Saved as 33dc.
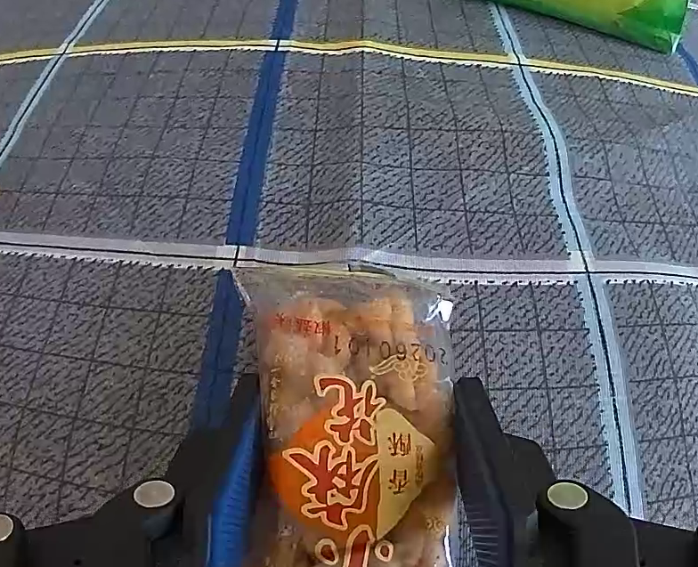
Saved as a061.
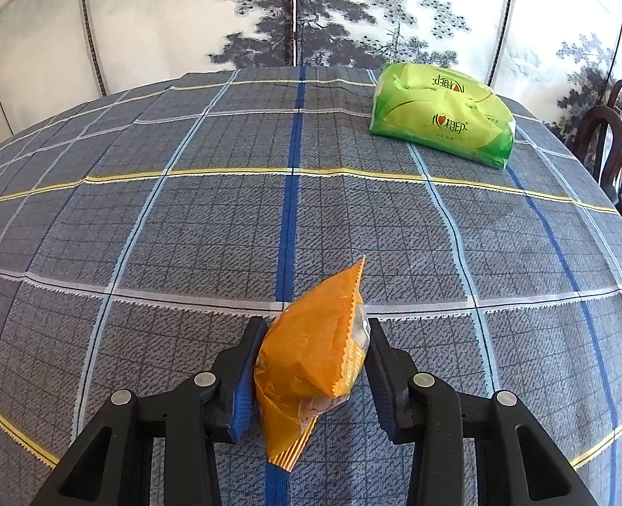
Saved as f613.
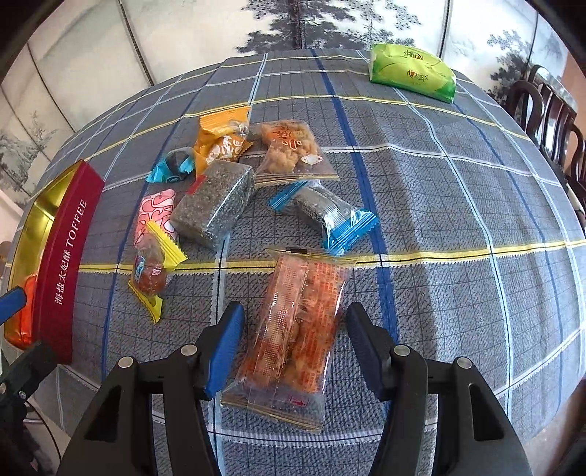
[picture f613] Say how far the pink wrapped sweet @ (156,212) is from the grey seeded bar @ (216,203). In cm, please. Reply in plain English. They're about 5.1 cm apart.
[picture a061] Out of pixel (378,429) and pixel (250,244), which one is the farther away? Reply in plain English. Pixel (250,244), I'd say.
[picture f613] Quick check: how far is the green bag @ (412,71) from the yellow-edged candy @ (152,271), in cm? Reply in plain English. roughly 37.7 cm
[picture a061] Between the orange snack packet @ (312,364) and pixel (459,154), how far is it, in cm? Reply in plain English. Estimated: 23.1 cm.
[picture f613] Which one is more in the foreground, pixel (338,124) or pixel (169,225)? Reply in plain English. Pixel (169,225).
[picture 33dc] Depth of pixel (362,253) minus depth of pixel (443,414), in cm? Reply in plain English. About 4.6 cm further away.
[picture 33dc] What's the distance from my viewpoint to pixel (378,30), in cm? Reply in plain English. About 22.3 cm.
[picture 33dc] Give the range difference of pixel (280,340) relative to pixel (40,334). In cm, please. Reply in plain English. Looks like -2.3 cm.
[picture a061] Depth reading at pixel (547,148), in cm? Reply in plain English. Maybe 27.3 cm.
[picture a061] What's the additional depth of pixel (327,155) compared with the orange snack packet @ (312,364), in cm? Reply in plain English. By about 14.3 cm.
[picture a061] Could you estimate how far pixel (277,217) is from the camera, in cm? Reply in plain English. The camera is 17.6 cm from pixel (277,217).
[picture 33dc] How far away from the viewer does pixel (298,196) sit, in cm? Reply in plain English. It's 16.8 cm away.
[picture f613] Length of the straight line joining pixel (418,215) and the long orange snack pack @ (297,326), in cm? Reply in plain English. About 11.9 cm, straight-line.
